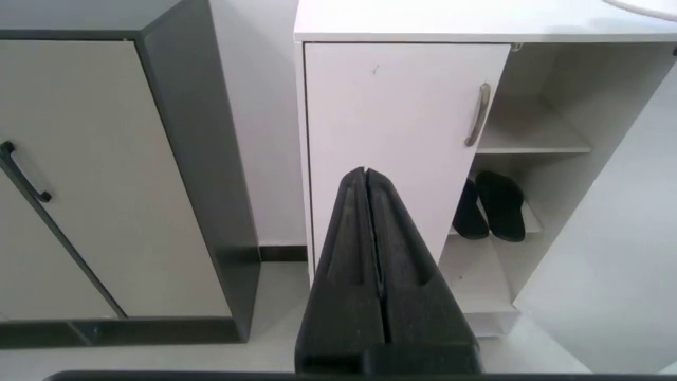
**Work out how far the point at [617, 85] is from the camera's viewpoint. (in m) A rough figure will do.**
Somewhere near 0.53 m.

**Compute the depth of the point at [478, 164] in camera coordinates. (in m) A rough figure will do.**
0.85 m or so.

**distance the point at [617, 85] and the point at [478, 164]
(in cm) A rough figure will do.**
Close to 34 cm.

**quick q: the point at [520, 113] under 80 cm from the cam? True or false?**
true

